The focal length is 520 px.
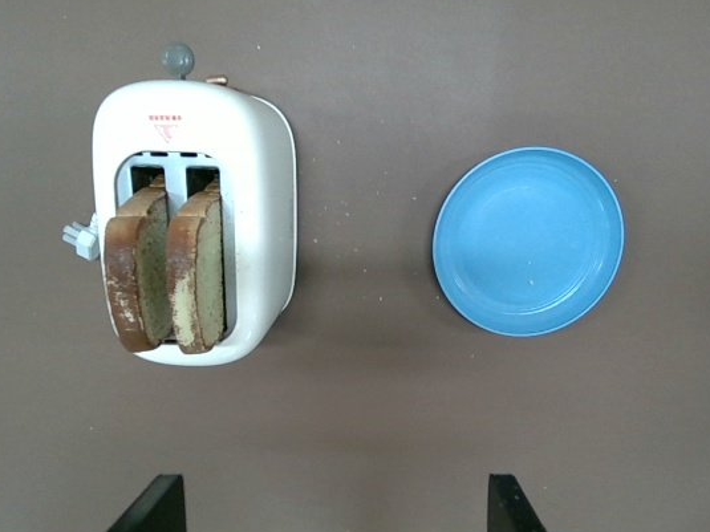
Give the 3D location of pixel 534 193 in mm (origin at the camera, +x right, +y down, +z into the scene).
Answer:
(188, -76, 537)

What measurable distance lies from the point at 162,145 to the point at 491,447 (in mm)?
489

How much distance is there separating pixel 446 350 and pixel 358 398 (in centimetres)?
11.7

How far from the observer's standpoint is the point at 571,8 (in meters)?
0.503

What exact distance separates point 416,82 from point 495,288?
0.231 meters

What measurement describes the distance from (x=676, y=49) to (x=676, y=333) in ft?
0.992

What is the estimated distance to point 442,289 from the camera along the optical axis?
1.860 feet

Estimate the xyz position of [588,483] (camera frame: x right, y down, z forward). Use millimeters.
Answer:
(290, 270, 613)

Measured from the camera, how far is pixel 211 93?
38.0 centimetres

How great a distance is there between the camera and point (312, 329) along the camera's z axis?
582 millimetres

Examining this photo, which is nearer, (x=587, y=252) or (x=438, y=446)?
(x=587, y=252)

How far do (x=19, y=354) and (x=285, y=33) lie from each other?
1.538ft

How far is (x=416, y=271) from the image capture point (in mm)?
564

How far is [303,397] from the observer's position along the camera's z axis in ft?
1.970

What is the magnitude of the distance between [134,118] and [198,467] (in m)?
0.433

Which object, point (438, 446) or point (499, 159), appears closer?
point (499, 159)

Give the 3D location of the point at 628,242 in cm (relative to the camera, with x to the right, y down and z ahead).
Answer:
(29.7, -2.6, 55.0)

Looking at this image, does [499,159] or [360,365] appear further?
[360,365]

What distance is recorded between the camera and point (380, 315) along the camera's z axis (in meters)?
0.575

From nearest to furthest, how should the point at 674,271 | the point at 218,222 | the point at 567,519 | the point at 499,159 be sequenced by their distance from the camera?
1. the point at 218,222
2. the point at 499,159
3. the point at 674,271
4. the point at 567,519

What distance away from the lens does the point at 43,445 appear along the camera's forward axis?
0.624 metres

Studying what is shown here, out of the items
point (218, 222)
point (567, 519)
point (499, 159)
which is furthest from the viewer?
point (567, 519)

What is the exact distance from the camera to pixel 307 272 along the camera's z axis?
568 mm
